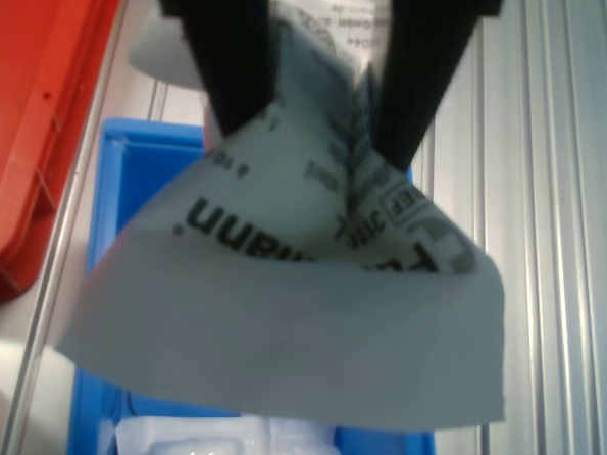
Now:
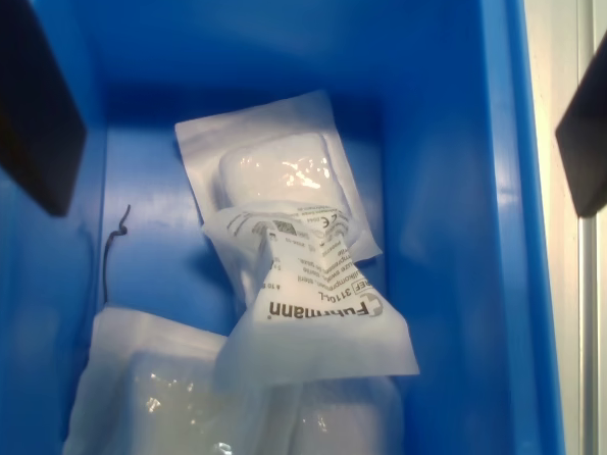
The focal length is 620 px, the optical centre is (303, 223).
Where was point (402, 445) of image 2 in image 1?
out of view
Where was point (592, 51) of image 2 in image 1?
[484, 202]
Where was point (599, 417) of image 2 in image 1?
out of view
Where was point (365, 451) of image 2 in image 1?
out of view
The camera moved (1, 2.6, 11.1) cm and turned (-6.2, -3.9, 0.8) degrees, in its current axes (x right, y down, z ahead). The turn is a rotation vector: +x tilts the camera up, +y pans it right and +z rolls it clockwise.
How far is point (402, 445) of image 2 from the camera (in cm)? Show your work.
In image 1: out of view, so can't triangulate
Estimated depth ≈ 24.6 cm
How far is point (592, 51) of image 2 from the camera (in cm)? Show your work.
In image 1: (484, 202)
Lens distortion: small
With the camera's turn undone = (484, 202) rotated by (6.2, 3.9, -0.8) degrees = (532, 130)
Disparity in y = 130 − 51 = 79 px
Pixels from centre = 130 − 223 = -93 px
Depth = (focal length × move down − pixels from centre × move ahead) / disparity = (620 × 2.6 − (-93) × 11.1) / 79 = (1612 − (-1032.3)) / 79 = 2644.3 / 79 = 33.5 cm
